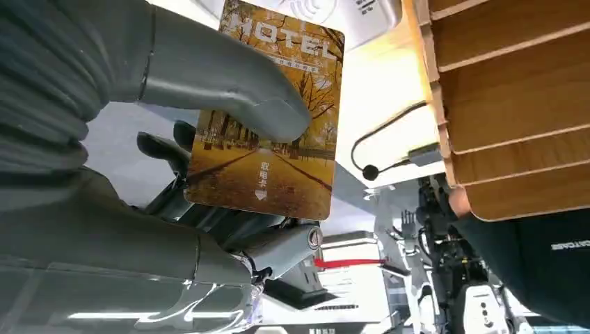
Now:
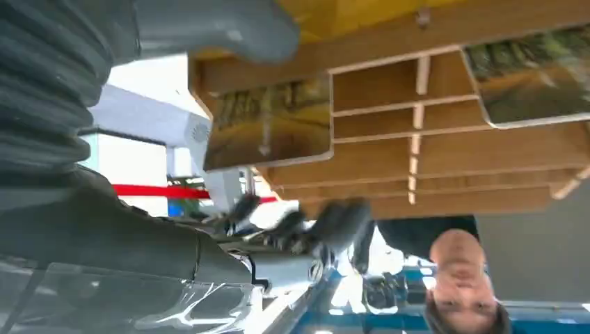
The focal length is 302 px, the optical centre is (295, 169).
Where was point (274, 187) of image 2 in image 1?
[452, 146]
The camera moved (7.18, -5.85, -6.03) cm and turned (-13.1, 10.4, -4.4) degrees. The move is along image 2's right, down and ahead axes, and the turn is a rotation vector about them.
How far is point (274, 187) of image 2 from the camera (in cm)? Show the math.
Match in image 1: (452, 146)
Lens distortion: small
Corrected for the turn = (452, 146) rotated by (13.1, -10.4, 4.4) degrees = (396, 88)
Parallax in x = 396 − 274 = 122 px
Pixels from centre = 396 − 295 = 101 px
Depth = (focal length × move right − pixels from centre × move ahead) ÷ parallax = (302 × 7.18 − 101 × (-6.03)) ÷ 122 = (2168.36 − (-609.03)) ÷ 122 = 2777.39 ÷ 122 = 22.8 cm
